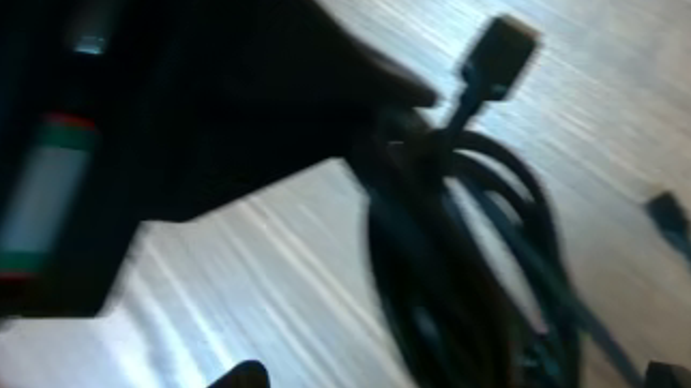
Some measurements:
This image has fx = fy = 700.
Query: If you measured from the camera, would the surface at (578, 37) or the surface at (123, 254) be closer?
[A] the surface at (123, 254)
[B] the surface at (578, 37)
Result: [A]
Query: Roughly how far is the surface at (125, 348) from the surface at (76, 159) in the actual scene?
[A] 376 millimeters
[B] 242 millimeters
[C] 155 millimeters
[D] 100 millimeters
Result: [A]
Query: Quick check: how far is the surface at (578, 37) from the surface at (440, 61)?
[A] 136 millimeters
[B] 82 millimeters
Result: [B]
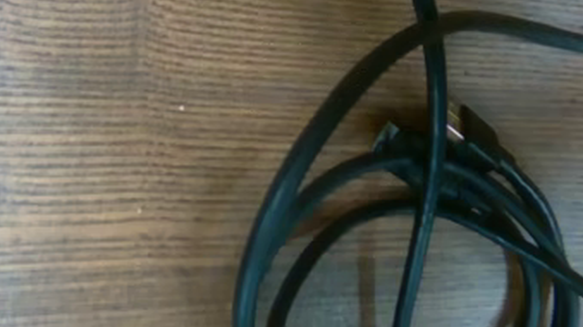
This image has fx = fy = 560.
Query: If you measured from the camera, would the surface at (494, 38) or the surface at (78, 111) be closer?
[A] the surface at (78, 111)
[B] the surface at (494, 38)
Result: [A]
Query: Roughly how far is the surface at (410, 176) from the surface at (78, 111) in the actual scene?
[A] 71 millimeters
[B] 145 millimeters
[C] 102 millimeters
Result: [C]
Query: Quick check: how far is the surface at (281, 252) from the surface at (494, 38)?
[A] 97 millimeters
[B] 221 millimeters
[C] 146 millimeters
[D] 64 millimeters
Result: [A]
